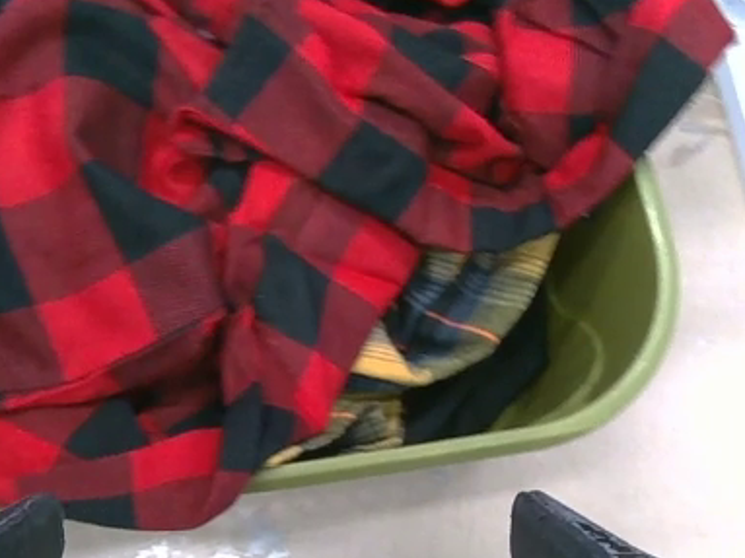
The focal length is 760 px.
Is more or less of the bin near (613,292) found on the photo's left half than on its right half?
less
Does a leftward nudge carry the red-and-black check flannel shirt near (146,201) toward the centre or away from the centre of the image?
away from the centre
